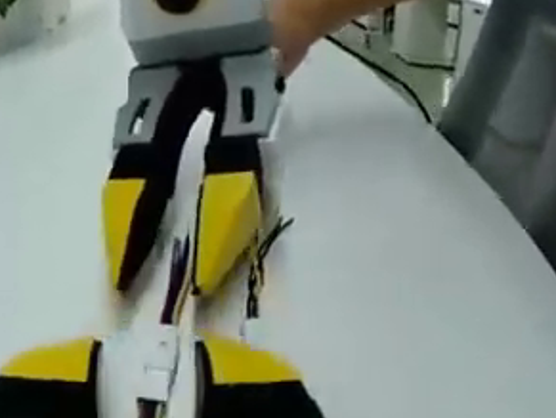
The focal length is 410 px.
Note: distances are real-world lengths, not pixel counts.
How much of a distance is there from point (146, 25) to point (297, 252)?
0.460 feet

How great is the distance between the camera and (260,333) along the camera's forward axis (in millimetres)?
166

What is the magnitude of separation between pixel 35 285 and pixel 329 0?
0.934ft

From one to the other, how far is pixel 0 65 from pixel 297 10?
437 mm

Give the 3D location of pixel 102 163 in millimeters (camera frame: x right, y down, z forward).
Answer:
(-120, -31, 257)

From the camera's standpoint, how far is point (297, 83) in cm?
42.4

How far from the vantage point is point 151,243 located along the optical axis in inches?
6.55

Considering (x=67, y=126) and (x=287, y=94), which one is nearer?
(x=67, y=126)

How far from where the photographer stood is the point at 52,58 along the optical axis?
1.534 feet

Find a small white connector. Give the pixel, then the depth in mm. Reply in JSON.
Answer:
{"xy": [157, 361], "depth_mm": 141}

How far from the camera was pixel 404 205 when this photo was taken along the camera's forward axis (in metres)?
0.253

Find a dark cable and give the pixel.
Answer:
(258,262)

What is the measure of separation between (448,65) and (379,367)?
14.388ft

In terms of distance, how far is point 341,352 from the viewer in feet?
0.531

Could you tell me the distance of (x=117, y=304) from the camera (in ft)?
0.545

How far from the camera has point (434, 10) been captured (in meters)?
3.530

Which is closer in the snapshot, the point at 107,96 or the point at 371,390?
the point at 371,390

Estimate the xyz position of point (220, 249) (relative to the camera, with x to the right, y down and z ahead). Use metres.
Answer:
(-0.021, 0.015, 0.147)

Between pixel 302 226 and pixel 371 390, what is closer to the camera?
pixel 371 390
